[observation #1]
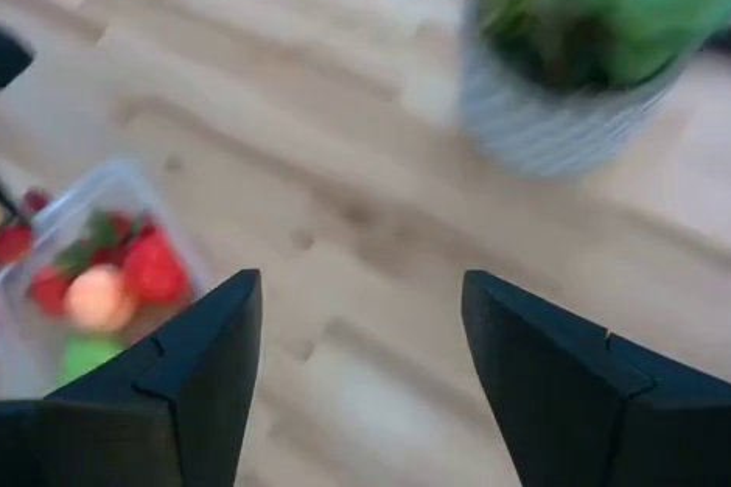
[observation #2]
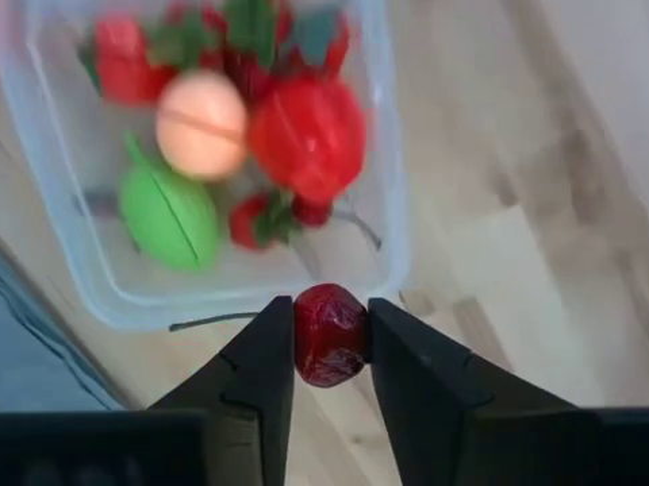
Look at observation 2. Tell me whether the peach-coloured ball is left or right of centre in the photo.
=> left
